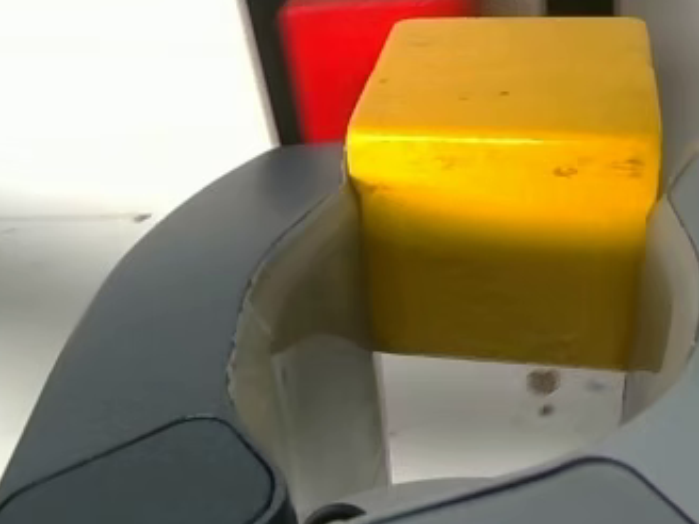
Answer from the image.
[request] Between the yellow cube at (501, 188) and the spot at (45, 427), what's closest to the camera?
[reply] the spot at (45, 427)
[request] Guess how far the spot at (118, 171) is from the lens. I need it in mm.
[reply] 267 millimeters
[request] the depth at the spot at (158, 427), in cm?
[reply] 7.7 centimeters
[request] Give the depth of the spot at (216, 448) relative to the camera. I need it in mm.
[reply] 74 millimeters
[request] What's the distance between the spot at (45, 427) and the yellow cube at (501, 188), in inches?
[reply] 2.3 inches
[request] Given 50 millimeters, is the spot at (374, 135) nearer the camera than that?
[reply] no
